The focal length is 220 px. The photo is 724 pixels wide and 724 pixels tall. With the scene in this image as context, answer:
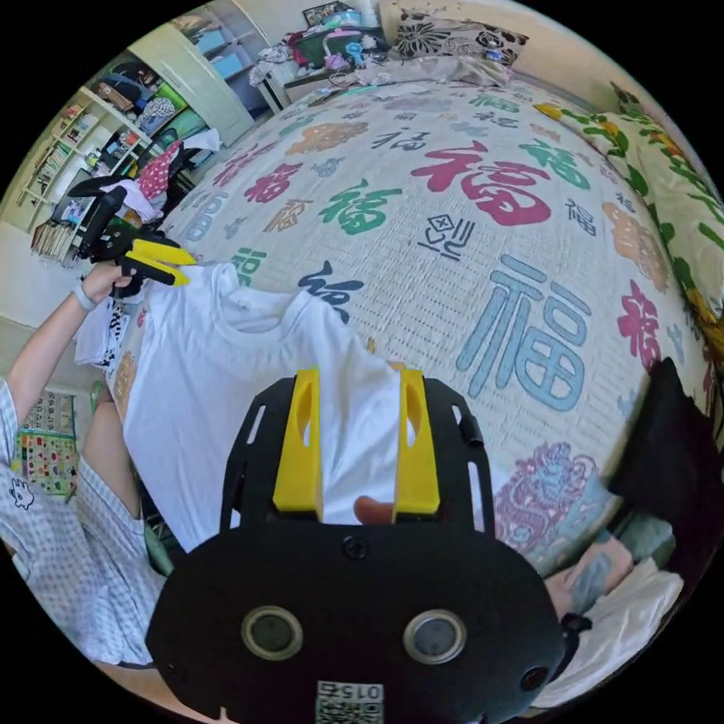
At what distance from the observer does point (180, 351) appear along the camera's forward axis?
0.28 metres

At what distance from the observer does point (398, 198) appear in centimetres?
23.0

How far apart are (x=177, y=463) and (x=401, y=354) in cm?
34.7

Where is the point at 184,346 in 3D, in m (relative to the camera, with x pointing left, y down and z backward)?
(0.265, -0.026, -0.273)

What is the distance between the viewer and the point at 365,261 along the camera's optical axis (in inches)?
8.69

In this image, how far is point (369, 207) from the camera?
236 mm

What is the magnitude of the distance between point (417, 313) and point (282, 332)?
0.14 meters

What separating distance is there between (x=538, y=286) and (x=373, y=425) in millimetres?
208

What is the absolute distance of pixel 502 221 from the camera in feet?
0.63

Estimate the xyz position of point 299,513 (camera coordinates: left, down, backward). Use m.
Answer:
(0.018, 0.044, -0.055)

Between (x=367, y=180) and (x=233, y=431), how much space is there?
36.2 cm

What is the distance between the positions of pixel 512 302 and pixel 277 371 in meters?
0.24

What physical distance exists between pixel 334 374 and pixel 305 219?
8.53 inches

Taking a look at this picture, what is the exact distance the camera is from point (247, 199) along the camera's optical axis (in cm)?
32.0

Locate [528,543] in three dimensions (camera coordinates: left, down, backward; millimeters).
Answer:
(-157, 167, -130)

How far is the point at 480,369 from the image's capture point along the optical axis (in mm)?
174

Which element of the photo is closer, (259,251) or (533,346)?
(533,346)

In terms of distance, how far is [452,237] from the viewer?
20.3 cm

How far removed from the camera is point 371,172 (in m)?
0.25

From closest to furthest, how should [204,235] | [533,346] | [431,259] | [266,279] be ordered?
[533,346] < [431,259] < [266,279] < [204,235]

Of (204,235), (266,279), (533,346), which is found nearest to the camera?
(533,346)

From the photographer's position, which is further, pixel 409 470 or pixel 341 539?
pixel 409 470
